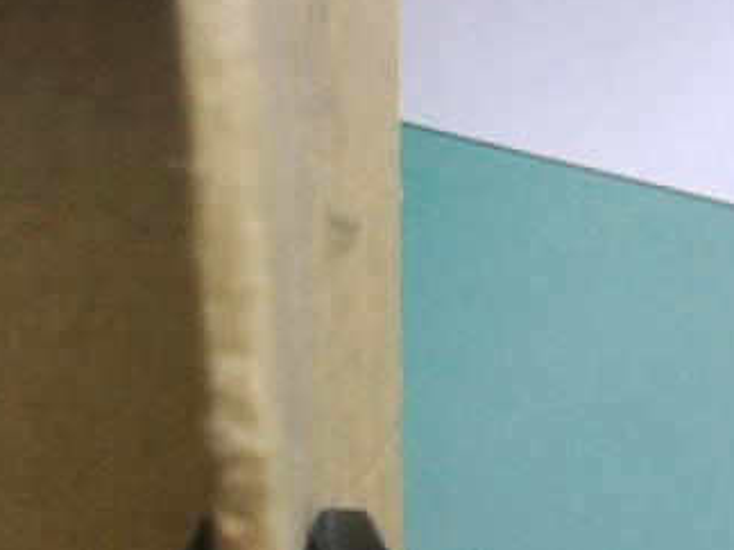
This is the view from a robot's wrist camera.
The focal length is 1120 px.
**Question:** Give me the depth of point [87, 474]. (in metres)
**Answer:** 0.173 m

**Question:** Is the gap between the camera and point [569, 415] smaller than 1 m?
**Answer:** yes

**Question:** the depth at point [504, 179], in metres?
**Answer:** 0.594 m

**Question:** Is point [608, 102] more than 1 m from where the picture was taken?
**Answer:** no

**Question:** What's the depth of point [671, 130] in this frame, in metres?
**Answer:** 0.601 m

